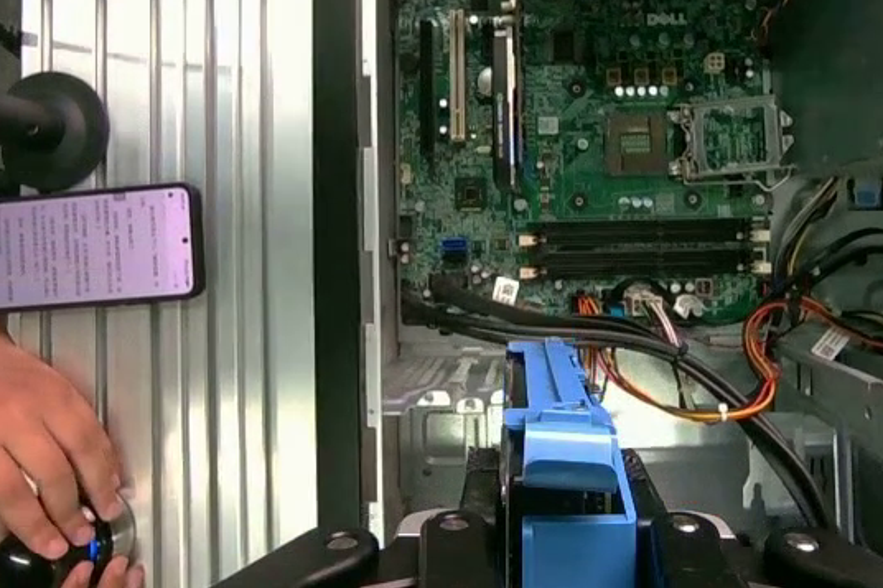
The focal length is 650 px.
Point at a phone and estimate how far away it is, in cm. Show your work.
Position in the image: (111, 244)
Opposite edges: (91, 191), (100, 304)
Size in pixels = sqrt((100 - 91)^2 + (304 - 191)^2) = 113 px
Physical size ≈ 7.8 cm
Depth = focal length * physical size / size in pixels = 650 * 7.8 / 113 = 44.9 cm
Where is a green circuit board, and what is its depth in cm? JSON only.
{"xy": [612, 58], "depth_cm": 43.4}
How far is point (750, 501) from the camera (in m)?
0.382
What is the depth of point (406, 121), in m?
0.436
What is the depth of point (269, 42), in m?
0.455
